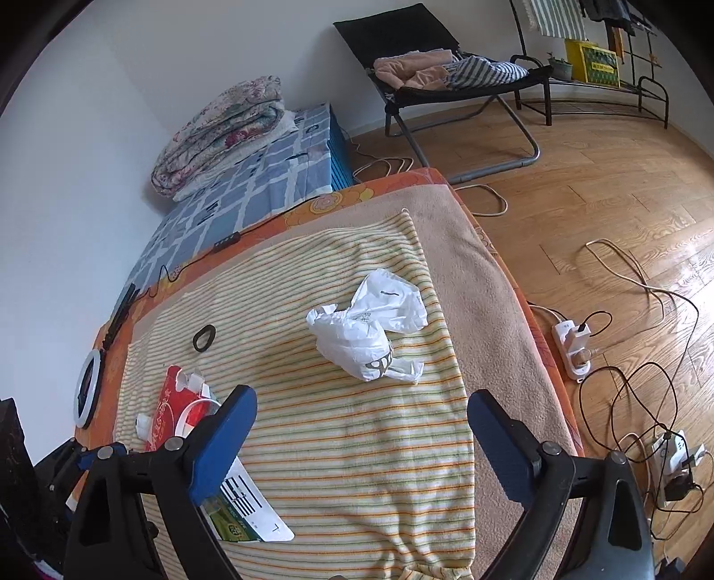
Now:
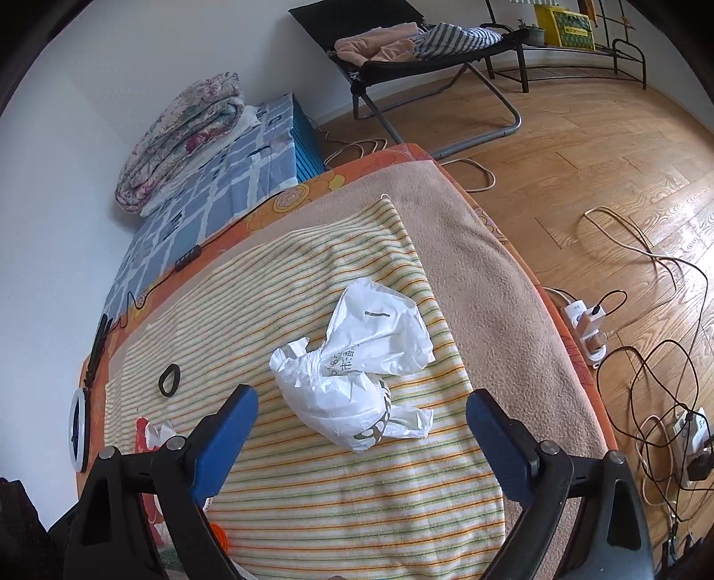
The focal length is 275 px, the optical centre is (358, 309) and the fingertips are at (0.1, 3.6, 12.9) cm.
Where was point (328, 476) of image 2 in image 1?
[337, 414]
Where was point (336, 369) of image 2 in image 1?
[359, 317]
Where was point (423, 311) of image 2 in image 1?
[424, 295]
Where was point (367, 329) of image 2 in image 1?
[381, 302]
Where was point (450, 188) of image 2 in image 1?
[458, 209]
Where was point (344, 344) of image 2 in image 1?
[364, 308]
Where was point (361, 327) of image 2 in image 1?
[377, 300]
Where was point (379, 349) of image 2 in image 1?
[388, 314]
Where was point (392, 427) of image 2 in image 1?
[392, 372]
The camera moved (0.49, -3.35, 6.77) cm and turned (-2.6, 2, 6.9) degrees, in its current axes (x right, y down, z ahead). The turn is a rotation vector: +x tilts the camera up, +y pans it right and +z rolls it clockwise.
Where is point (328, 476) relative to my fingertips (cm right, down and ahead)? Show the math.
Match in image 1: (337, 414)
Lens distortion: too large to triangulate
Estimated depth ≈ 16.8 cm
Right of the camera ≈ -2.1 cm
Down from the camera ≈ 11.8 cm
Offset = (right, down, depth) − fingertips = (-2.1, 11.8, 16.8) − (0.1, 3.6, 12.9) = (-2.2, 8.2, 3.9) cm
Between the fingers? no
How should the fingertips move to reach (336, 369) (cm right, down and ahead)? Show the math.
Match in image 1: (359, 317)
Lens distortion: small
Without the rotation = (359, 317) rotated by (2.6, -2, -6.9) degrees = (350, 305)
Disparity in y = 305 − 369 = -64 px
Pixels from centre = 305 − 309 = -4 px
Depth = (focal length × move down − pixels from centre × move ahead) / disparity = (275 × (-3.35) − (-4) × 6.77) / (-64) = (-921.25 − (-27.08)) / (-64) = -894.17 / (-64) = 14.0 cm
Right of the camera = (x − centre x) × depth / focal length = (336 − 358) × 14.0 / 275 = -1.1 cm
Down from the camera = (y − centre y) × depth / focal length = (369 − 309) × 14.0 / 275 = 3.1 cm
Offset = (right, down, depth) − fingertips = (-1.1, 3.1, 14.0) − (0.1, 3.6, 12.9) = (-1.2, -0.5, 1.1) cm
Between the fingers? maybe
